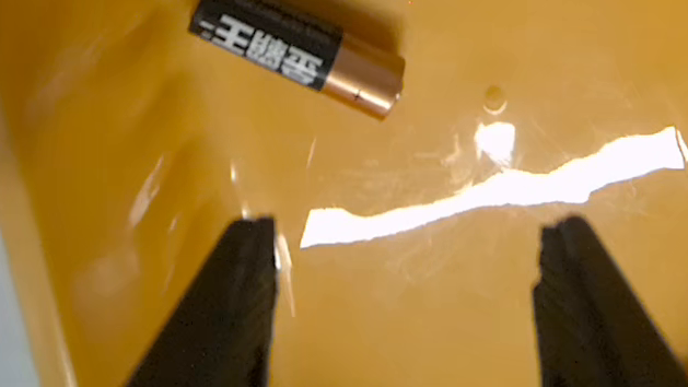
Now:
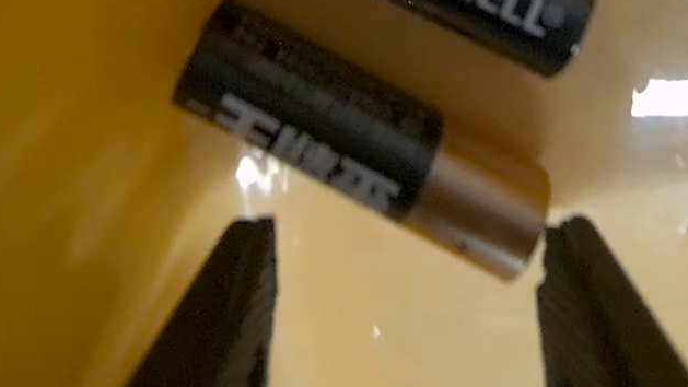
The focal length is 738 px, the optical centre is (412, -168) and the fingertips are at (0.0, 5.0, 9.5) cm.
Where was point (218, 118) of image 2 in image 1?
[217, 32]
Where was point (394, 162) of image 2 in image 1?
[318, 48]
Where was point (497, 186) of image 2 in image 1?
[372, 62]
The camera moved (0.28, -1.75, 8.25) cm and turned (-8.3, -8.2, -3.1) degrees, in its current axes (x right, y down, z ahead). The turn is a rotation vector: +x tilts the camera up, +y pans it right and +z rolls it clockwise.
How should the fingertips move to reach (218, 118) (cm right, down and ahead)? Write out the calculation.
Match in image 1: (217, 32)
Lens distortion: small
Without the rotation = (217, 32) rotated by (8.3, 8.2, 3.1) degrees = (323, -90)
Parallax in y = -90 − 118 = -208 px
Pixels from centre = -90 − (-168) = 78 px
Depth = (focal length × move down − pixels from centre × move ahead) ÷ parallax = (738 × (-1.75) − 78 × 8.25) ÷ (-208) = (-1291.5 − 643.5) ÷ (-208) = -1935 ÷ (-208) = 9.3 cm
Right of the camera ≈ -2.5 cm
Down from the camera ≈ 3.4 cm
Offset = (right, down, depth) − fingertips = (-2.5, 3.4, 9.3) − (0.0, 5.0, 9.5) = (-2.5, -1.6, -0.2) cm
Between the fingers? maybe
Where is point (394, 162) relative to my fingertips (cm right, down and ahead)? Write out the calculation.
Match in image 1: (318, 48)
Lens distortion: small
Without the rotation = (318, 48) rotated by (8.3, 8.2, 3.1) degrees = (417, -68)
Parallax in y = -68 − 162 = -230 px
Pixels from centre = -68 − (-168) = 100 px
Depth = (focal length × move down − pixels from centre × move ahead) ÷ parallax = (738 × (-1.75) − 100 × 8.25) ÷ (-230) = (-1291.5 − 825) ÷ (-230) = -2116.5 ÷ (-230) = 9.2 cm
Right of the camera ≈ -0.2 cm
Down from the camera ≈ 3.9 cm
Offset = (right, down, depth) − fingertips = (-0.2, 3.9, 9.2) − (0.0, 5.0, 9.5) = (-0.2, -1.1, -0.3) cm
Between the fingers? maybe
